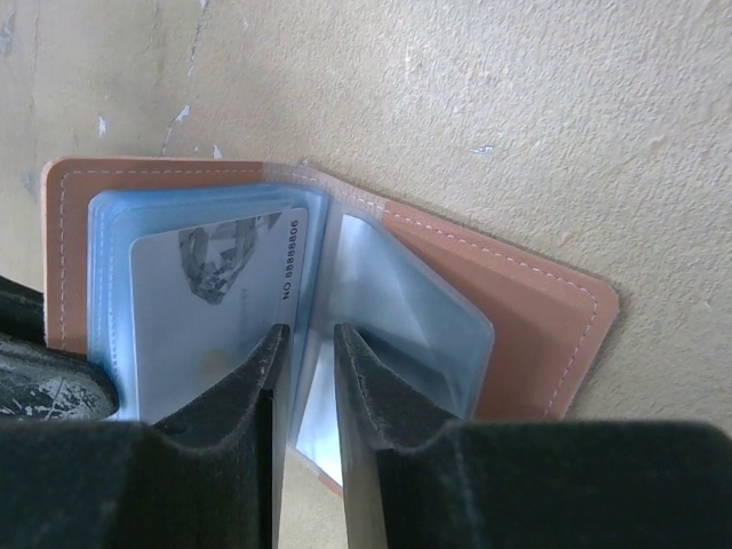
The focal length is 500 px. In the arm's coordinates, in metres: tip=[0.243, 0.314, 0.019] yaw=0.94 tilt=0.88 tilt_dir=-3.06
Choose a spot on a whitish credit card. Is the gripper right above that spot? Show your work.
Whitish credit card: at (215, 273)
Where the gripper would land: (325, 327)
Offset right in the image ≈ -0.009 m
Offset up in the image ≈ 0.022 m
Image right, in the arm's axes = (cos(yaw), sin(yaw)) = (cos(0.94), sin(0.94)) = (0.590, 0.808)
Image up, in the arm's axes = (-sin(yaw), cos(yaw)) = (-0.808, 0.590)
Move = offset right × image right + offset up × image up = -0.009 × (0.590, 0.808) + 0.022 × (-0.808, 0.590) = (-0.023, 0.006) m
Target = tip + move = (0.243, 0.314) + (-0.023, 0.006) = (0.220, 0.320) m
Distance to move = √((-0.023)² + 0.006²) = 0.024 m
Lined up (within 0.02 m)? 0.024 ≥ 0.02, so no
